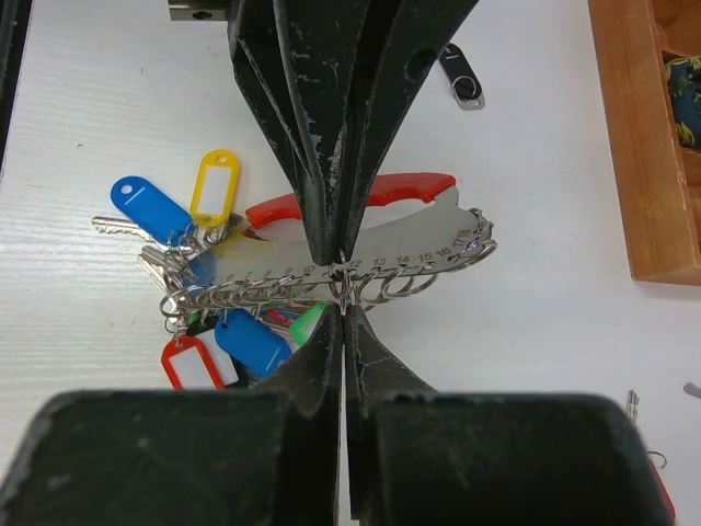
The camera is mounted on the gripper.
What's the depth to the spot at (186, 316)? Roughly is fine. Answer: 213 mm
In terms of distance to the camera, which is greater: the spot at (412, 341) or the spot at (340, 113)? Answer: the spot at (412, 341)
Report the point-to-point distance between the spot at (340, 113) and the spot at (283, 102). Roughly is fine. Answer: 28 mm
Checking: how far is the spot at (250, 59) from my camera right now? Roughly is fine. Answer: 121 mm
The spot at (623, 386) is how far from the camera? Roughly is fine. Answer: 300 mm
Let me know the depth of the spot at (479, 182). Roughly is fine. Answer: 302 mm
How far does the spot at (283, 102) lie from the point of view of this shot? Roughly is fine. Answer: 126 mm
